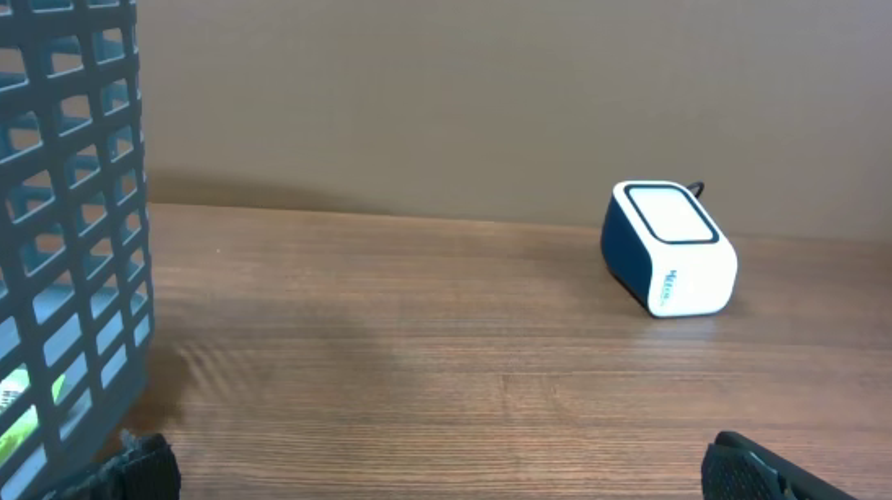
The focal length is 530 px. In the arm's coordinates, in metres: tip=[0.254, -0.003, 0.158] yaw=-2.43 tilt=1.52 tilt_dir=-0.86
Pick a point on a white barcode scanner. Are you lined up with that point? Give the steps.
White barcode scanner: at (667, 251)
Spot straight below the gripper: below the picture
Gap right in the picture ≈ 0.206 m
Gap up in the picture ≈ 0.344 m
Picture right, in the arm's axes = (cos(yaw), sin(yaw)) = (cos(-2.43), sin(-2.43)) = (-0.757, -0.653)
Picture up, in the arm's axes = (-sin(yaw), cos(yaw)) = (0.653, -0.757)
Move = gap right × picture right + gap up × picture up = 0.206 × (-0.757, -0.653) + 0.344 × (0.653, -0.757) = (0.069, -0.395) m
New position = tip + move = (0.254, -0.003) + (0.069, -0.395) = (0.323, -0.398) m
Distance to move = √(0.069² + (-0.395)²) = 0.401 m
Lined up (within 0.02 m)? 0.401 ≥ 0.02, so no
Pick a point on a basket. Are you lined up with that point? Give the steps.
Basket: at (35, 217)
Spot straight below the gripper: below the picture
Gap right in the picture ≈ -0.159 m
Gap up in the picture ≈ 0.123 m
Picture right, in the arm's axes = (cos(yaw), sin(yaw)) = (cos(-2.43), sin(-2.43)) = (-0.757, -0.653)
Picture up, in the arm's axes = (-sin(yaw), cos(yaw)) = (0.653, -0.757)
Move = gap right × picture right + gap up × picture up = -0.159 × (-0.757, -0.653) + 0.123 × (0.653, -0.757) = (0.201, 0.011) m
New position = tip + move = (0.254, -0.003) + (0.201, 0.011) = (0.455, 0.008) m
Distance to move = √(0.201² + 0.011²) = 0.201 m
Lined up (within 0.02 m)? 0.201 ≥ 0.02, so no
